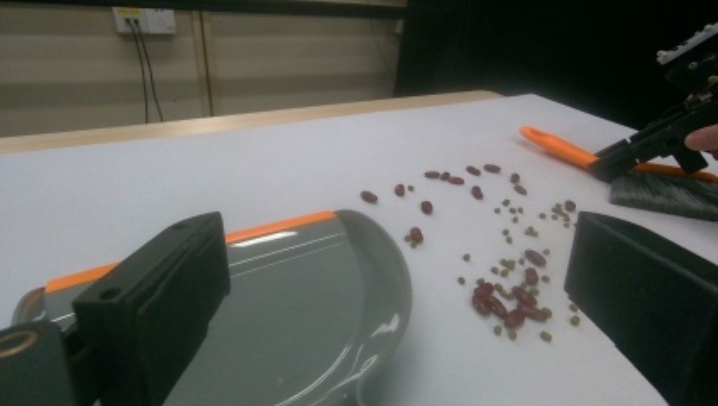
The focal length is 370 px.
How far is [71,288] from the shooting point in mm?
192

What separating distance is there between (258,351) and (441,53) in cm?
153.0

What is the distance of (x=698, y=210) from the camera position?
1.104ft

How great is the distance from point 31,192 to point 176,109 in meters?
1.187

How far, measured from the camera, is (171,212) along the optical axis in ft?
0.882

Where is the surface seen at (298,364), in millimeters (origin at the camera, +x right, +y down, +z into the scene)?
(-29, 78, 176)

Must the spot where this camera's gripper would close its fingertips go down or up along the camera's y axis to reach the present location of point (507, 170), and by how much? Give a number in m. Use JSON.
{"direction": "up", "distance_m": 0.043}

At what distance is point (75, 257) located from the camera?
0.221 meters

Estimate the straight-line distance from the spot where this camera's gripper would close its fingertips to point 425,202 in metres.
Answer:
0.198

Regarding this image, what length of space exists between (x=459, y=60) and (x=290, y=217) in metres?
1.376

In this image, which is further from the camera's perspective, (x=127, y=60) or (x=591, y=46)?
(x=127, y=60)

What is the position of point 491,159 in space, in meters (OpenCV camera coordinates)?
(0.146, -0.048, 0.405)

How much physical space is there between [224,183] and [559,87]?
3.374 feet

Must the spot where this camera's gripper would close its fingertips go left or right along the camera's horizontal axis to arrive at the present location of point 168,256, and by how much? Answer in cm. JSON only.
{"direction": "left", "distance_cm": 4.6}

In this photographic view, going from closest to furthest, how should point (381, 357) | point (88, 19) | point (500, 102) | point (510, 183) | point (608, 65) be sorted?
point (381, 357)
point (510, 183)
point (500, 102)
point (608, 65)
point (88, 19)

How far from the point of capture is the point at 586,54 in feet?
3.080

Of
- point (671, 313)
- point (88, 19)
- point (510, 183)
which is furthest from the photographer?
point (88, 19)

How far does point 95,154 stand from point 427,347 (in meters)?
0.326

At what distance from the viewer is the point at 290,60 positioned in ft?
4.897

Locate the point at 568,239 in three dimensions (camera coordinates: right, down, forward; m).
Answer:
(0.165, 0.029, 0.289)

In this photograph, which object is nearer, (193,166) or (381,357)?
(381,357)

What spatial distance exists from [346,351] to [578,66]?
3.489ft

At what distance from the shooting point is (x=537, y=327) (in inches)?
8.32

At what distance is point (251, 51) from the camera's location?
1.400 metres

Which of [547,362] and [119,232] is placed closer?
[547,362]

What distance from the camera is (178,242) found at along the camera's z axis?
7.4 cm

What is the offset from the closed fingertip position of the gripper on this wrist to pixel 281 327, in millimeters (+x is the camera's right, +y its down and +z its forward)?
(-50, 58, 79)
